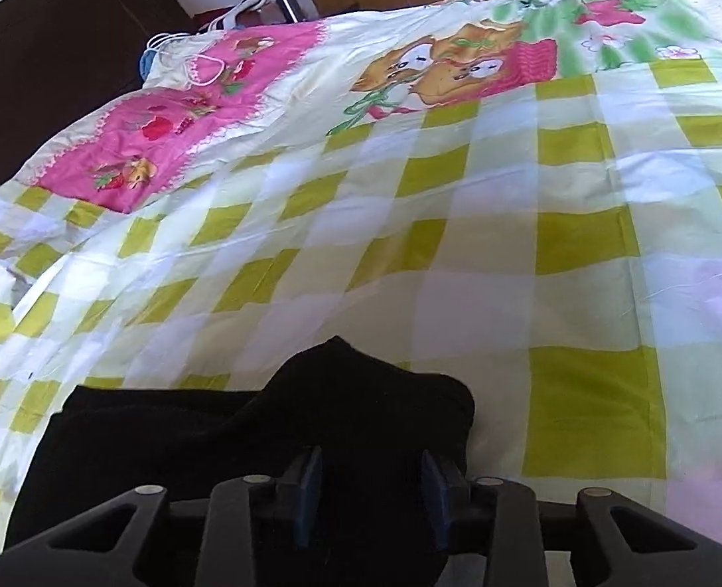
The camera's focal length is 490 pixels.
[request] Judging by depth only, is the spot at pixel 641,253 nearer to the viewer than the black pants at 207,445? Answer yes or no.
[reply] no
